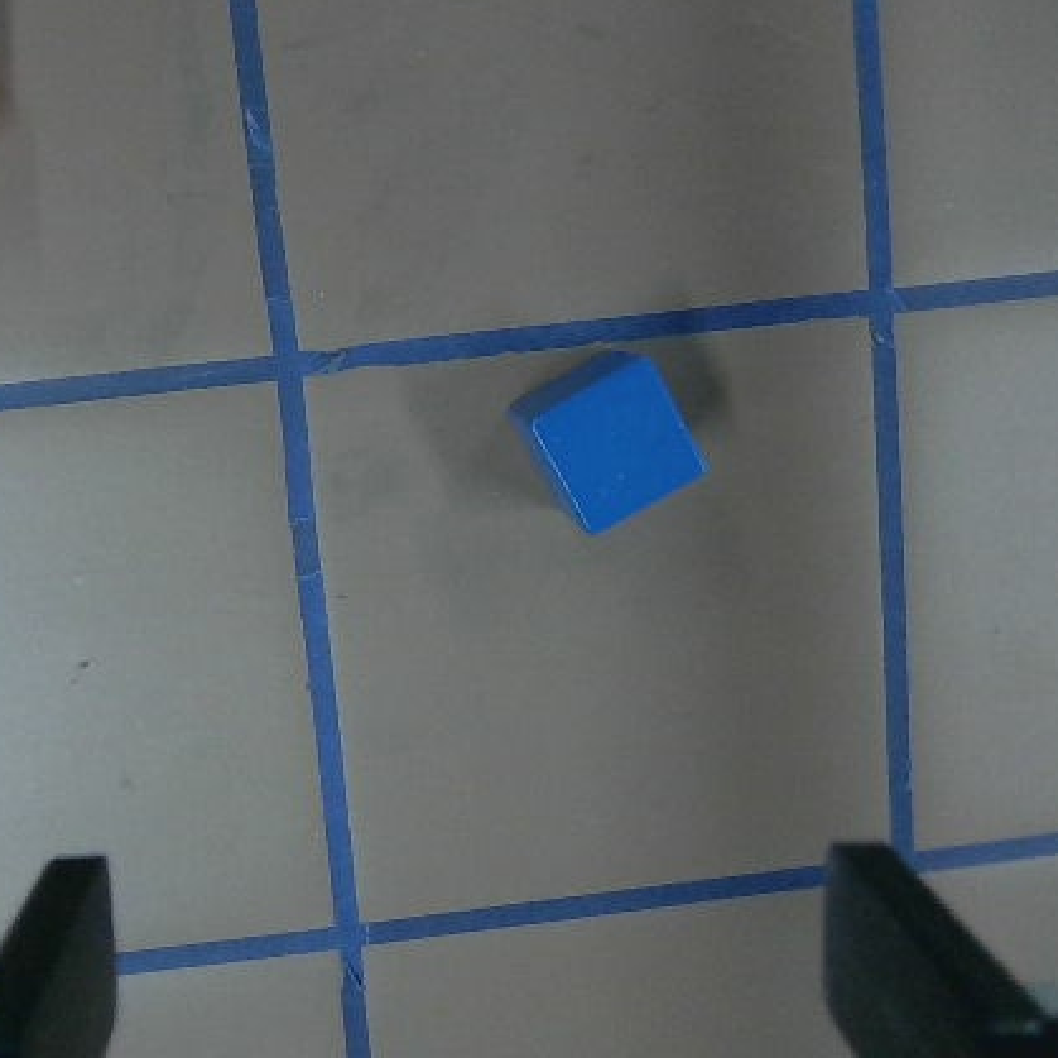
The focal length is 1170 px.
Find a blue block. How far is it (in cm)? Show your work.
Pixel: (607, 438)
Endpoints: (546, 474), (672, 404)
Size in pixels = sqrt((672 - 546)^2 + (474 - 404)^2) = 144 px
Physical size: about 5.1 cm
Distance = focal length * physical size / size in pixels = 1170 * 5.1 / 144 = 41.4 cm
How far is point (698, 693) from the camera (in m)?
0.484
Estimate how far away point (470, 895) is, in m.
0.489
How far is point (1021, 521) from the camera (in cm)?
48.2
